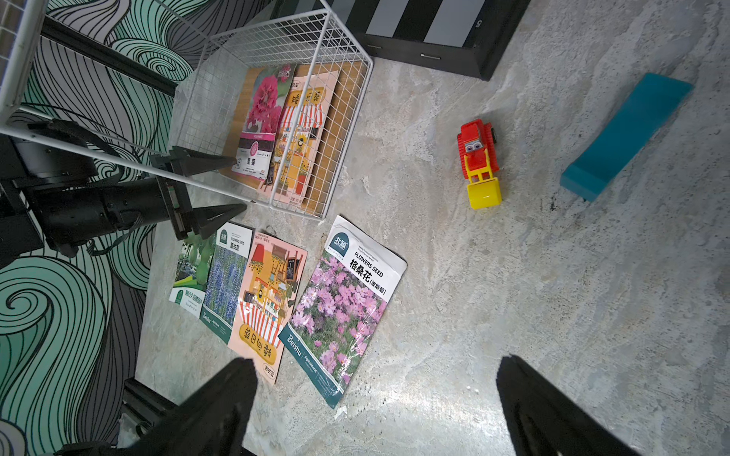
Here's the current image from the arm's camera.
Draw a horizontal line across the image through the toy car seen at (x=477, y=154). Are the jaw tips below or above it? Below.
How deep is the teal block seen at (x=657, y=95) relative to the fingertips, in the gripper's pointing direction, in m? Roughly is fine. 0.12
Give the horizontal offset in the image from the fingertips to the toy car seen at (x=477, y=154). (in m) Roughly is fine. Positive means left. -0.09
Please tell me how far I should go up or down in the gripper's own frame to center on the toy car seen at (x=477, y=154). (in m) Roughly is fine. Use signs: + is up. 0.04
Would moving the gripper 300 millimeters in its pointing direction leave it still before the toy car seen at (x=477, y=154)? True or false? False.
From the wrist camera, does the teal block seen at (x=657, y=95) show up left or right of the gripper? right
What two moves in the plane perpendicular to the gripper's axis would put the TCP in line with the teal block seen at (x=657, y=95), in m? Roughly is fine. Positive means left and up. (-0.19, 0.08)
